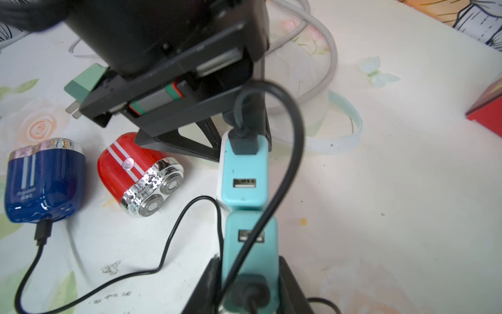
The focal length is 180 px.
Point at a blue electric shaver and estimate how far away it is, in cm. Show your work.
Location: (43, 185)
Opposite edges: (44, 220), (45, 140)
Span in the image = sqrt((45 - 44)^2 + (220 - 140)^2) = 80 px
Physical span: about 6.6 cm
Depth = focal length * physical span / span in the image = 180 * 6.6 / 80 = 14.8 cm
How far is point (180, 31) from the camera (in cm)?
6.9
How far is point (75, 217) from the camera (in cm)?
16.7
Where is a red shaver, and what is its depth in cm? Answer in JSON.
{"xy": [138, 176], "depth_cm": 14.4}
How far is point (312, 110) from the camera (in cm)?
19.4
